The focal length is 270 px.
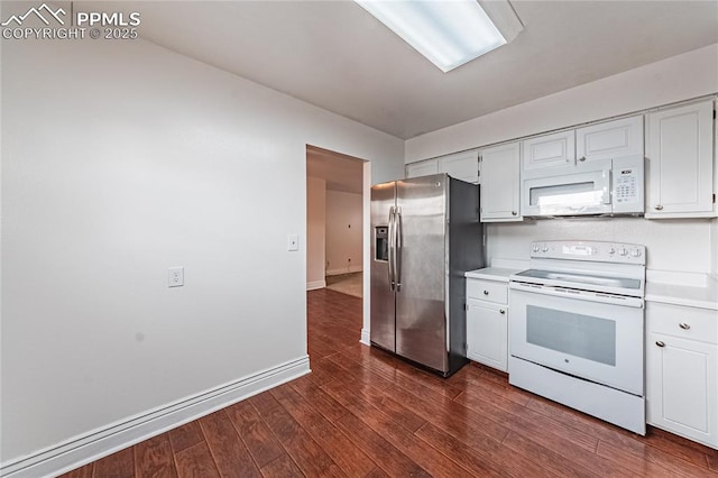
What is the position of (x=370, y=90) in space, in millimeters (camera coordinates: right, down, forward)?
(102, -1287, 2316)

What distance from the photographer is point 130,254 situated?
1.69 m

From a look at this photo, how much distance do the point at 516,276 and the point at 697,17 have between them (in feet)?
6.17

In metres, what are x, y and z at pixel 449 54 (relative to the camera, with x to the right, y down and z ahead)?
(0.61, -1.26, 1.82)

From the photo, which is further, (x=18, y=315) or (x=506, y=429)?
(x=506, y=429)

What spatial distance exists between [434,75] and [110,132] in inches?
88.5

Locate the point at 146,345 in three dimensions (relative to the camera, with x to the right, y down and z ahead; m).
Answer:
(-1.39, 0.69, 1.75)

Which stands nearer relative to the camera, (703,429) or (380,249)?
(703,429)

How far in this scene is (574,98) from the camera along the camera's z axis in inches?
90.8

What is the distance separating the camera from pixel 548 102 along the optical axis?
245cm

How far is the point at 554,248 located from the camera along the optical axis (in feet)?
8.34

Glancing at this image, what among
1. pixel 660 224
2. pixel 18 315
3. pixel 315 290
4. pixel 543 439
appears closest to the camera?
pixel 18 315

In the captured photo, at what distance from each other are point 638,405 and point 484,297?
1.15 metres

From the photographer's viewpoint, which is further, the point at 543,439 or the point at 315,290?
the point at 315,290

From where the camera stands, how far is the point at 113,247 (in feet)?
5.38

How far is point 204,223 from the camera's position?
6.48ft

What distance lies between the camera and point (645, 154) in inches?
79.0

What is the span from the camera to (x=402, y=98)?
2459mm

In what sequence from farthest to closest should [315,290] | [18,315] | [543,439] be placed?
[315,290] → [543,439] → [18,315]

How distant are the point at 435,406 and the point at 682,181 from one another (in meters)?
2.38

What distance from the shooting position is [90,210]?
1.57 metres

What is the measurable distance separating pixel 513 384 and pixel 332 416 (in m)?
1.54

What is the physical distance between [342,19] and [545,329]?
8.54 feet
